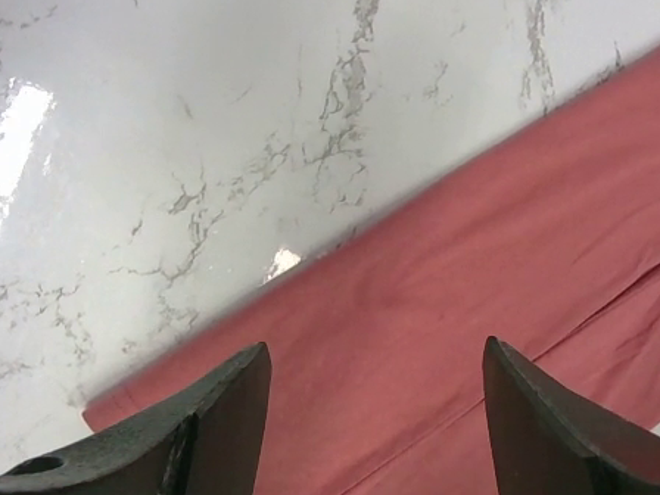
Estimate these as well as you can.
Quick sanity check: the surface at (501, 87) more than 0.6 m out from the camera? nope
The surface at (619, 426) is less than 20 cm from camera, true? yep
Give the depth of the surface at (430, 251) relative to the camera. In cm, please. 30.7
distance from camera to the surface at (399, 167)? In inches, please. 11.4
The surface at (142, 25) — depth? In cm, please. 24.0
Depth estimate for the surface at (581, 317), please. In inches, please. 13.9
